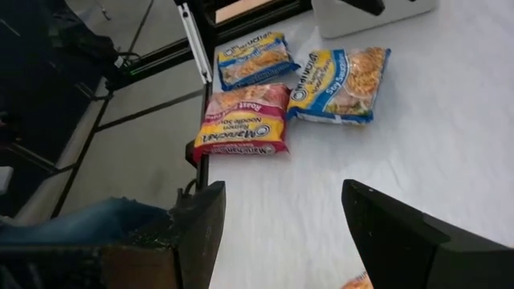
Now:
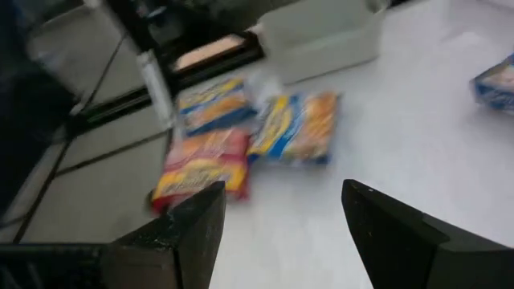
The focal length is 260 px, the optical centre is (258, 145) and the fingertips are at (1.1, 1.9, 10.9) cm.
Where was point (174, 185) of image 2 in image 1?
[214, 135]
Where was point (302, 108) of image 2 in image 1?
[347, 63]
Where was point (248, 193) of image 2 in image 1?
[285, 147]
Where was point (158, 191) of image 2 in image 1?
[199, 140]
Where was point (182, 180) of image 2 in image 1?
[222, 130]
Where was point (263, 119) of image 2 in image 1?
[304, 73]
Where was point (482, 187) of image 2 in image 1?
out of view
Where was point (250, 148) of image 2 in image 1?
[290, 102]
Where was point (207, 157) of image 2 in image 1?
[246, 110]
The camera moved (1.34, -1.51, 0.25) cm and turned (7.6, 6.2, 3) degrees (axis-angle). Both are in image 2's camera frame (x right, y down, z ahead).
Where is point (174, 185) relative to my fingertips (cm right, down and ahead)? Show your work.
Match in image 1: (214, 135)
Lens distortion: small
With the camera's turn undone = (214, 135) rotated by (-7.6, -6.2, -3) degrees = (185, 173)
Disparity in y = 173 - 185 = -12 px
Pixels from centre = 173 - 145 = 28 px
Depth = (focal length × move down - pixels from centre × move ahead) / disparity = (260 × (-1.51) - 28 × 0.25) / (-12) = (-392.6 - 7) / (-12) = -399.6 / (-12) = 33.3 cm
Right of the camera = (x - centre x) × depth / focal length = (174 - 258) × 33.3 / 260 = -10.8 cm
Down from the camera = (y - centre y) × depth / focal length = (185 - 145) × 33.3 / 260 = 5.1 cm
From the fingertips = (right, down, depth) - fingertips = (-10.8, 5.1, 33.3) - (1.1, 1.9, 10.9) = (-11.9, 3.2, 22.4) cm
Between the fingers? no
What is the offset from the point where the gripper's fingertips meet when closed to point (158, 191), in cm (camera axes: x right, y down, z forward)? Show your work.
Match in image 1: (199, 140)
Lens distortion: small
With the camera's turn undone = (199, 140) rotated by (-7.6, -6.2, -3) degrees = (169, 179)
Disparity in y = 179 - 191 = -12 px
Pixels from centre = 179 - 145 = 34 px
Depth = (focal length × move down - pixels from centre × move ahead) / disparity = (260 × (-1.51) - 34 × 0.25) / (-12) = (-392.6 - 8.5) / (-12) = -401.1 / (-12) = 33.4 cm
Right of the camera = (x - centre x) × depth / focal length = (158 - 258) × 33.4 / 260 = -12.8 cm
Down from the camera = (y - centre y) × depth / focal length = (191 - 145) × 33.4 / 260 = 5.9 cm
From the fingertips = (right, down, depth) - fingertips = (-12.8, 5.9, 33.4) - (1.1, 1.9, 10.9) = (-13.9, 4.0, 22.5) cm
Between the fingers? no
